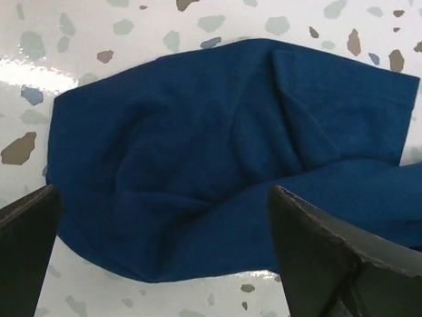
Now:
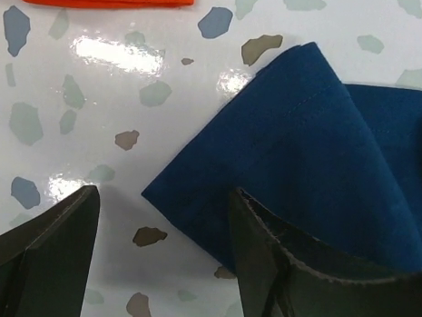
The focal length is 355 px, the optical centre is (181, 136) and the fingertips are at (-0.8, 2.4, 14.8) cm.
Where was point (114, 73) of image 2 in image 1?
[95, 13]
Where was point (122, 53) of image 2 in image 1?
[99, 0]
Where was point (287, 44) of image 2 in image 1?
[203, 0]
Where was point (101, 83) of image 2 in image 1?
[86, 19]
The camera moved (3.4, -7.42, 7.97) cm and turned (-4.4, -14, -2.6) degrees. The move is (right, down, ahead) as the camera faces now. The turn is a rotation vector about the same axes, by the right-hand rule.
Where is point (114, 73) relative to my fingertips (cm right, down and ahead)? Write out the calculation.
In image 1: (95, 13)
Lens distortion: small
Corrected for the turn = (95, 13) rotated by (4.4, 14, 2.6) degrees = (188, -17)
Parallax in y = -17 - 73 = -90 px
Pixels from centre = -17 - 136 = -153 px
Depth = (focal length · move down - pixels from centre · move ahead) / parallax = (355 · (-7.42) - (-153) · 7.97) / (-90) = (-2634.1 - (-1219.41)) / (-90) = -1414.69 / (-90) = 15.7 cm
Right of the camera = (x - centre x) · depth / focal length = (114 - 181) · 15.7 / 355 = -3.0 cm
Down from the camera = (y - centre y) · depth / focal length = (73 - 136) · 15.7 / 355 = -2.8 cm
From the fingertips = (right, down, depth) - fingertips = (-3.0, -2.8, 15.7) - (-0.8, 2.4, 14.8) = (-2.2, -5.2, 0.9) cm
Between the fingers? no
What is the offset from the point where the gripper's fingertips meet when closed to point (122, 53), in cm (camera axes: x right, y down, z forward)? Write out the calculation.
In image 1: (99, 0)
Lens distortion: small
Corrected for the turn = (99, 0) rotated by (4.4, 14, 2.6) degrees = (193, -30)
Parallax in y = -30 - 53 = -83 px
Pixels from centre = -30 - 136 = -166 px
Depth = (focal length · move down - pixels from centre · move ahead) / parallax = (355 · (-7.42) - (-166) · 7.97) / (-83) = (-2634.1 - (-1323.02)) / (-83) = -1311.08 / (-83) = 15.8 cm
Right of the camera = (x - centre x) · depth / focal length = (122 - 181) · 15.8 / 355 = -2.6 cm
Down from the camera = (y - centre y) · depth / focal length = (53 - 136) · 15.8 / 355 = -3.7 cm
From the fingertips = (right, down, depth) - fingertips = (-2.6, -3.7, 15.8) - (-0.8, 2.4, 14.8) = (-1.8, -6.1, 1.0) cm
Between the fingers? no
